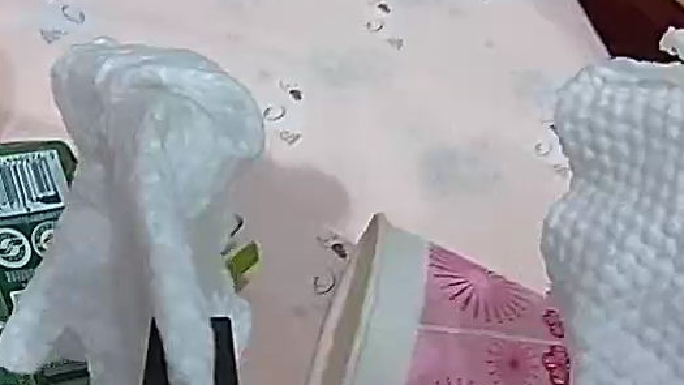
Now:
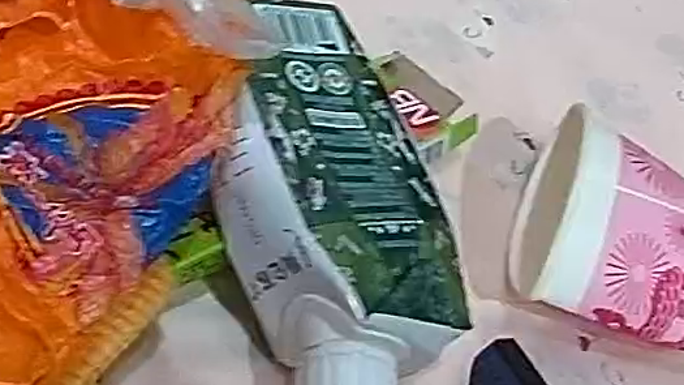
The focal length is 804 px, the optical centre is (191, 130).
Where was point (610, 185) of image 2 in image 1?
[408, 328]
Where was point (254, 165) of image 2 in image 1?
out of view
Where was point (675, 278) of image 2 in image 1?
out of view
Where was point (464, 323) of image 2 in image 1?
out of view
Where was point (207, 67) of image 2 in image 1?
out of view
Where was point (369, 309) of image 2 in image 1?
out of view
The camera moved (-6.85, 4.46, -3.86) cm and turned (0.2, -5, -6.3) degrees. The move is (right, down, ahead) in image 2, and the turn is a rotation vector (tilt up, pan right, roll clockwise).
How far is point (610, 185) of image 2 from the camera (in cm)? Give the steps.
Match in image 1: (408, 328)
Lens distortion: too large to triangulate
Depth ≈ 24.2 cm
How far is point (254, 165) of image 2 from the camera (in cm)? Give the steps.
Match in image 1: out of view, so can't triangulate
Depth ≈ 22.5 cm
